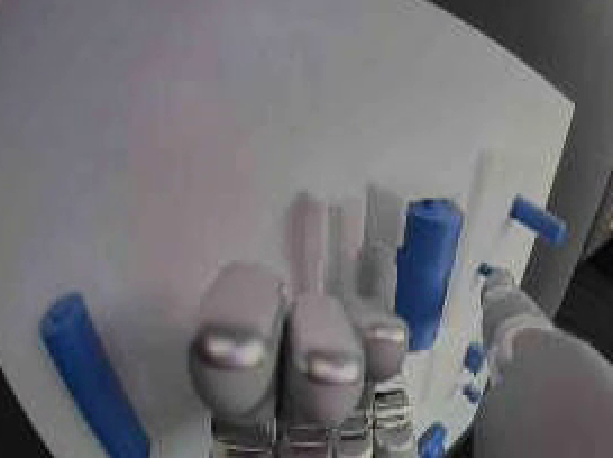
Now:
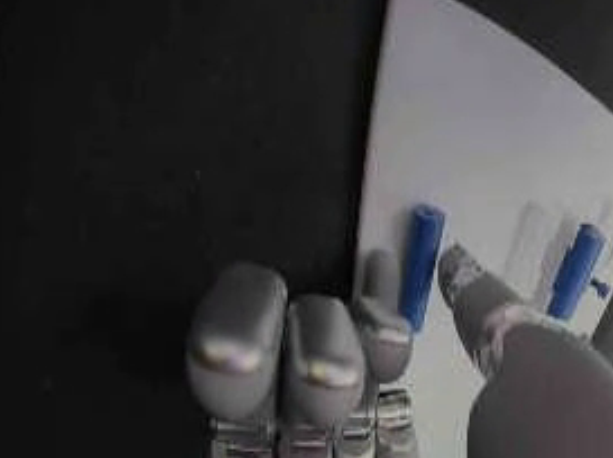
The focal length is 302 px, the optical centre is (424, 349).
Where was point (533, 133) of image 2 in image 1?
[263, 83]
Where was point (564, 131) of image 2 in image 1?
[346, 58]
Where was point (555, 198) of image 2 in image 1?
[363, 174]
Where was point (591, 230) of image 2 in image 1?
[437, 208]
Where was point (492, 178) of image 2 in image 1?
[194, 193]
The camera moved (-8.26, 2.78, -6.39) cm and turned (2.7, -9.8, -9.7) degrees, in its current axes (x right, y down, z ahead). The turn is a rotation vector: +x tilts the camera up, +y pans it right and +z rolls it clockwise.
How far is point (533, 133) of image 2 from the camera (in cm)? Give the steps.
In image 1: (263, 83)
Lens distortion: too large to triangulate
Depth by eye ≈ 14.1 cm
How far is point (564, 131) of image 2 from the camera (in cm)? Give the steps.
In image 1: (346, 58)
Lens distortion: too large to triangulate
Depth by eye ≈ 15.2 cm
